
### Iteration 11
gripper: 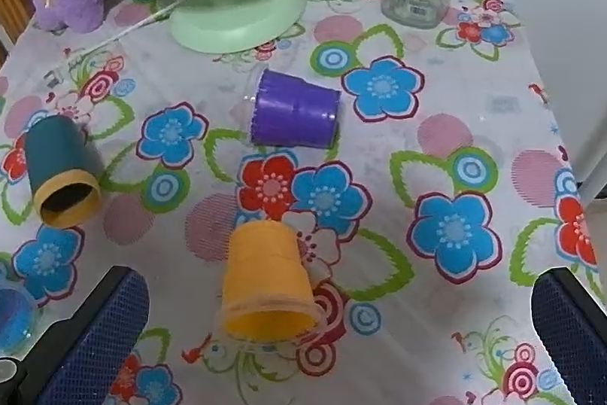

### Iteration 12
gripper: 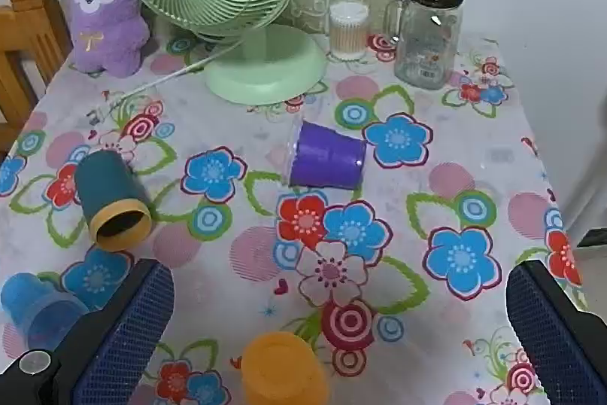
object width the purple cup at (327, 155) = 2.8 in.
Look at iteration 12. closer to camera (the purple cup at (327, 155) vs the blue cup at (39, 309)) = The blue cup.
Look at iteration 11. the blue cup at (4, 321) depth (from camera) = 12.7 in.
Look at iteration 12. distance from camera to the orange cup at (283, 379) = 11.3 in.
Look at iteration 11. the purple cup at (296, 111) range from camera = 15.6 in.
